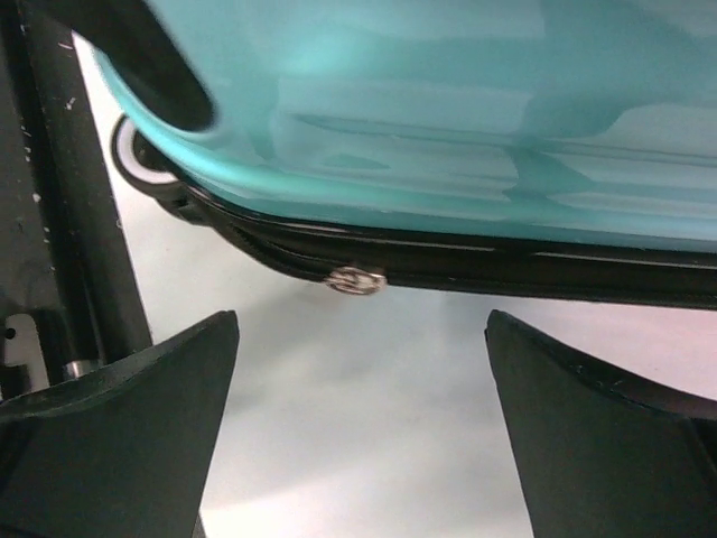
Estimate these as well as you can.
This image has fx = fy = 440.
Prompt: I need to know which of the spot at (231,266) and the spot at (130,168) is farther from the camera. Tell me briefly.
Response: Looks like the spot at (231,266).

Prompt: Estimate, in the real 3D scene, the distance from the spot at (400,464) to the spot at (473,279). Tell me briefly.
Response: Looks like 15.5cm.

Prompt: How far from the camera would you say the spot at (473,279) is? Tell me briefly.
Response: Roughly 12.5cm from the viewpoint.

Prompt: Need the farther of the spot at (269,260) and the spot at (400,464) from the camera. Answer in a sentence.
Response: My answer is the spot at (400,464).

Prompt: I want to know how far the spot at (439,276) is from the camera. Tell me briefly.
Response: Depth: 12.5cm.

